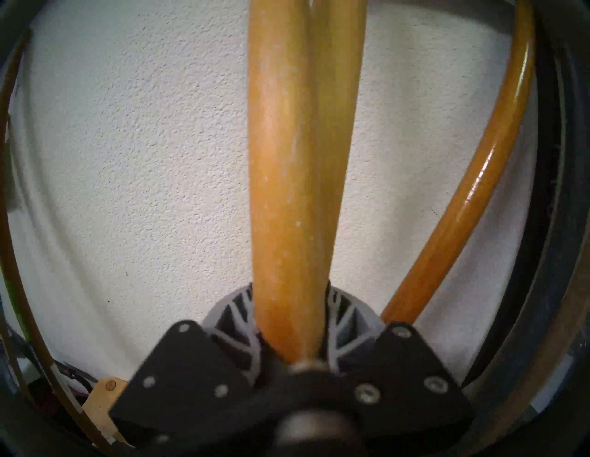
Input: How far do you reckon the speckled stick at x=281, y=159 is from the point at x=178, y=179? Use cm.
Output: Around 21.3cm.
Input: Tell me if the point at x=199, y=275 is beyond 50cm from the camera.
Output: No.
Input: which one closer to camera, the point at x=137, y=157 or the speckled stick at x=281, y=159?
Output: The speckled stick at x=281, y=159 is in front.
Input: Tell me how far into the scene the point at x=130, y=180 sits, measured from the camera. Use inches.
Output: I'd estimate 9.7in.
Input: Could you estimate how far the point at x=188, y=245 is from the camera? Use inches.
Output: 10.7in, roughly.
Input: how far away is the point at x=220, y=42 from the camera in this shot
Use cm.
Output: The depth is 19.0cm.
